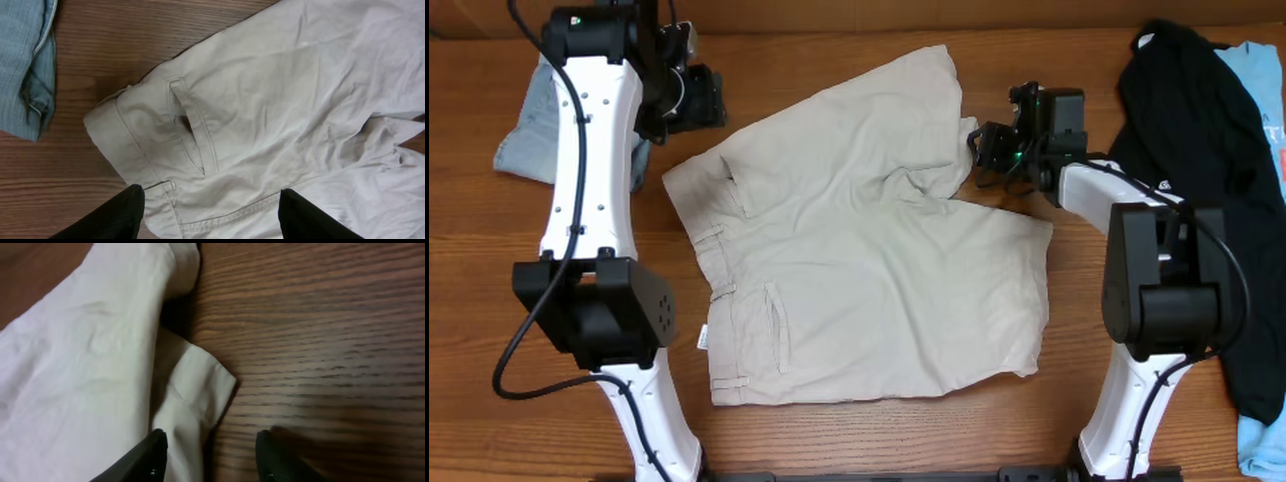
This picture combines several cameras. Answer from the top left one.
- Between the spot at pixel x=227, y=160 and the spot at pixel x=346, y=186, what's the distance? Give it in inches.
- 8.4 inches
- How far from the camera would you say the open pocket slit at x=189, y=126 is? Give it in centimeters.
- 27.0 centimeters
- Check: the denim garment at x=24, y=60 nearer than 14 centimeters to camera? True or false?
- false
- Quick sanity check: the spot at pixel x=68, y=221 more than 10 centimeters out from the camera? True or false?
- true
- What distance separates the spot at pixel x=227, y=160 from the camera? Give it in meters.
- 0.281 meters
